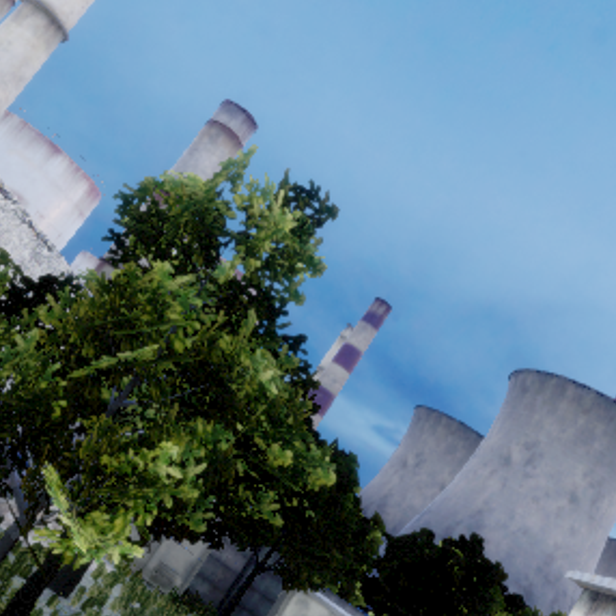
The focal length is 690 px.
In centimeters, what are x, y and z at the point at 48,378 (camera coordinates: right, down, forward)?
(-407, 112, 1042)

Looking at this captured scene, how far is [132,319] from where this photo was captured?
9761 millimetres

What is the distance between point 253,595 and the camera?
101ft

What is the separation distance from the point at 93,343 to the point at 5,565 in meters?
11.0

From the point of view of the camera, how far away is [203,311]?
11.3m

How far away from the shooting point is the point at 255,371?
10.8 metres

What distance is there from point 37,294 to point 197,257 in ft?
14.8

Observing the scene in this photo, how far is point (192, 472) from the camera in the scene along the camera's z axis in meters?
11.4

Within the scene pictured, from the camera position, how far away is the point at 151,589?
26.6 metres

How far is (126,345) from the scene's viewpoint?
9.67 metres

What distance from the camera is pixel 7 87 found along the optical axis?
32650mm

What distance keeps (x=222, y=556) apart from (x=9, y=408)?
24013 mm

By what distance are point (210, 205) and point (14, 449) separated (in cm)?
461

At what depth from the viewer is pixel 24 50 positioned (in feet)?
108

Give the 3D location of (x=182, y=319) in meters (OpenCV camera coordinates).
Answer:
(-1.92, 0.21, 10.20)

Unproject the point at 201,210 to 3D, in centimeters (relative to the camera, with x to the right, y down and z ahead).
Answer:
(-164, -144, 1036)

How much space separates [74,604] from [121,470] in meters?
12.1
